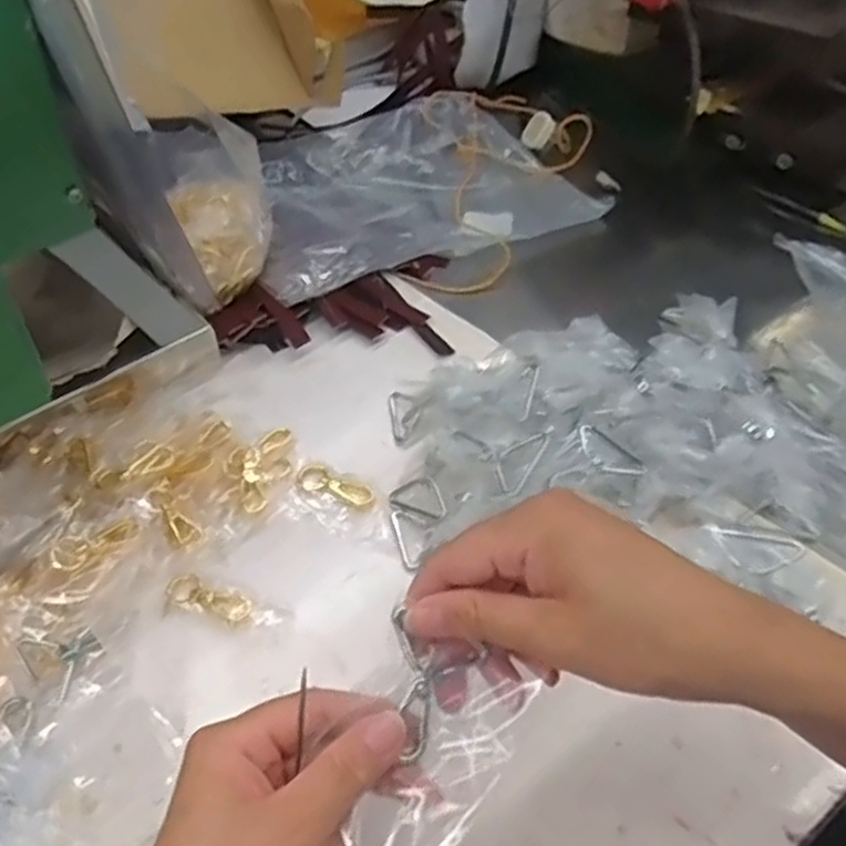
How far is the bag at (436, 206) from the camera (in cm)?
80.7
